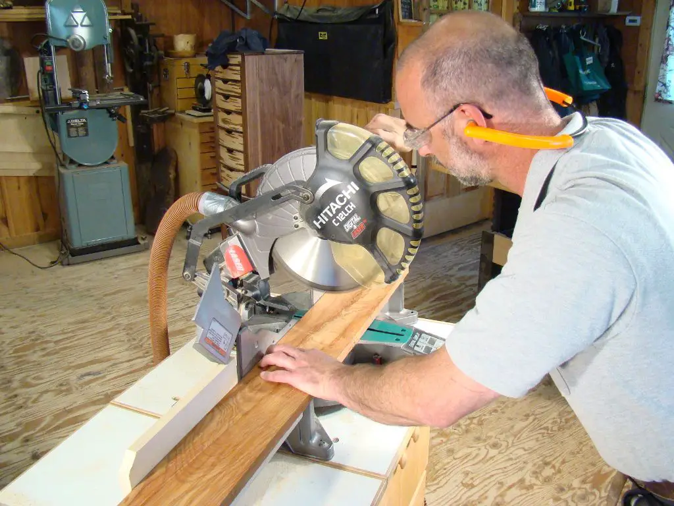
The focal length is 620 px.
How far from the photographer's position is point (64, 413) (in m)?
2.52

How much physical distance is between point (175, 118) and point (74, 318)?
6.03 feet

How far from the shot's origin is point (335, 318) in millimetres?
1523

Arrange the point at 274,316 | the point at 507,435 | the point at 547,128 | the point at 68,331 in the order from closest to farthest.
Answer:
the point at 547,128, the point at 274,316, the point at 507,435, the point at 68,331

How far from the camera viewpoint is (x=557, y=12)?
3990 millimetres

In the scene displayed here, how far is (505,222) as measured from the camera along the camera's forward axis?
3330 mm

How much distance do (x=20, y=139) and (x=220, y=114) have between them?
1.28 metres

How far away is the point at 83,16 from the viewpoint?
11.1 ft

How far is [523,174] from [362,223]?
304 millimetres

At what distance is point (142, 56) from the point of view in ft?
13.8

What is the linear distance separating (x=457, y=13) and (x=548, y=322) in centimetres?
61

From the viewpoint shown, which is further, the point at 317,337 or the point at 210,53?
the point at 210,53

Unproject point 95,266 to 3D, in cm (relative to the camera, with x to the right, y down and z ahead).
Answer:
(-154, 9, 395)

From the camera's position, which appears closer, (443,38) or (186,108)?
(443,38)

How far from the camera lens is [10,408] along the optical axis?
2.55 meters

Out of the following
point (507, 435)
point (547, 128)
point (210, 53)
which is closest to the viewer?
point (547, 128)

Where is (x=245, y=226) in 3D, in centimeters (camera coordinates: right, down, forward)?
(-18, -5, 121)

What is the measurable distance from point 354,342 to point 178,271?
8.69ft

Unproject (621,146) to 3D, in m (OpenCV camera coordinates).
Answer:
(0.46, -0.17, 1.00)

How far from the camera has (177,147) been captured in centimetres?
462

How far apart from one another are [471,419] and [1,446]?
1.82 metres

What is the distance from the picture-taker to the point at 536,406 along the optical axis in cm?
263

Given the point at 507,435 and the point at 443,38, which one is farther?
the point at 507,435
